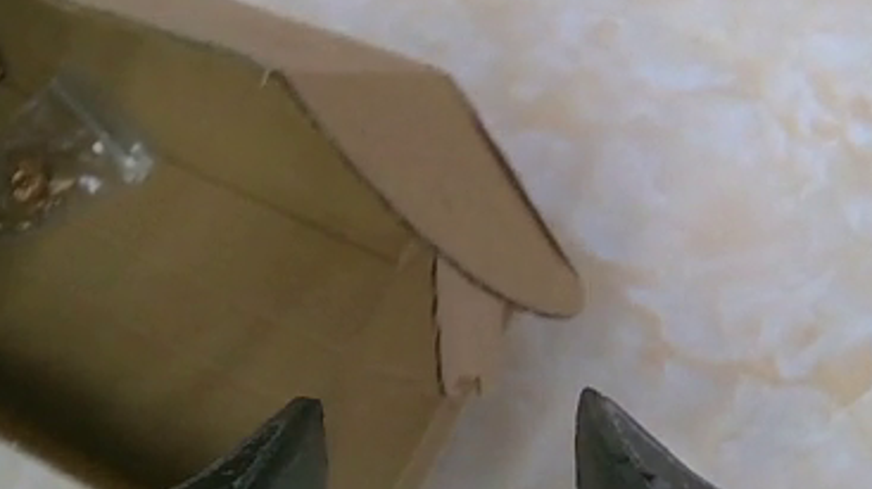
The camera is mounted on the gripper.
Q: Determine if the end effector, advanced 20 cm along its pointing direction, would still be short of the box located at (x=324, y=236).
A: Nope
Q: Work out how far left or right the box located at (x=324, y=236) is from the claw. Reply in plain English.
A: Approximately 3.9 cm left.
